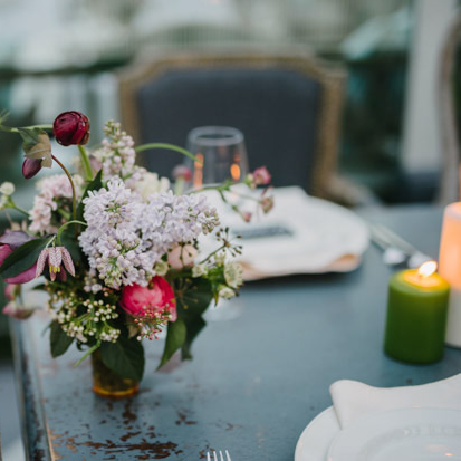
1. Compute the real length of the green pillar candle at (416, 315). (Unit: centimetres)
Approx. 10.3 centimetres
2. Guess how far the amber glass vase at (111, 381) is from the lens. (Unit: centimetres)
Approx. 105.9 centimetres
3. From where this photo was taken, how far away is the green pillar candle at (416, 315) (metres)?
Approx. 1.097 metres
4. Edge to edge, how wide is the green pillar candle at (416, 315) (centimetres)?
Approx. 6.3 centimetres
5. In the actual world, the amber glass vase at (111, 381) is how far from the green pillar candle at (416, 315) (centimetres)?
Approx. 33.3 centimetres
